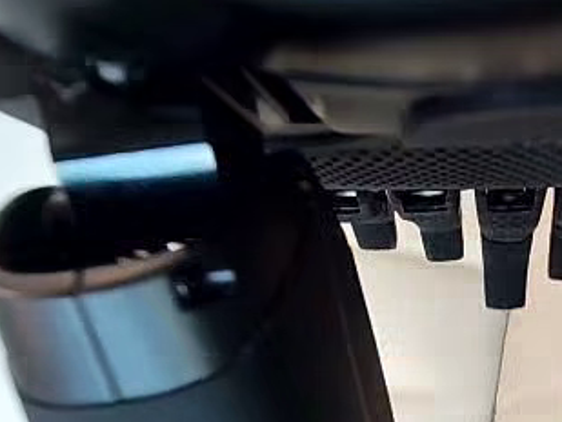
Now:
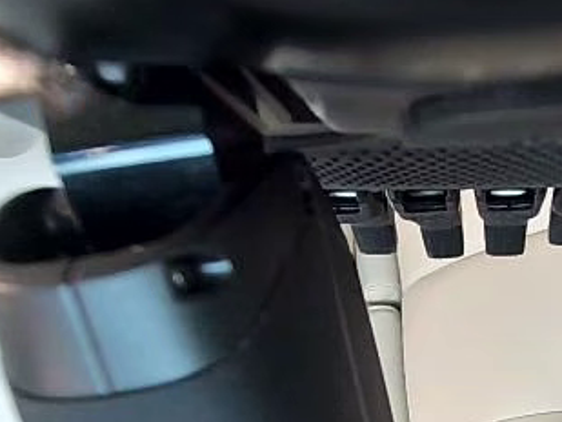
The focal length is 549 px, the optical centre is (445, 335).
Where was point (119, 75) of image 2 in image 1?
on the gripper
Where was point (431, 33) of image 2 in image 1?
on the gripper
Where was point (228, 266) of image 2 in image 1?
on the gripper
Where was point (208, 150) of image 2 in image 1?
on the gripper
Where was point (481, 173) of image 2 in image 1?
on the gripper
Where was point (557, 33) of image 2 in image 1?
on the gripper
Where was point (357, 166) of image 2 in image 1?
on the gripper
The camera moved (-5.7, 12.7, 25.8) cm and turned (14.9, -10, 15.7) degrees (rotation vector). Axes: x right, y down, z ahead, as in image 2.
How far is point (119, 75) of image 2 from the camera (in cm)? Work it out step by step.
In image 1: it moves with the camera, so can't triangulate
Depth ≈ 4.9 cm
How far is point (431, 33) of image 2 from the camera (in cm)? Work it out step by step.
In image 1: it moves with the camera, so can't triangulate
Depth ≈ 4.5 cm
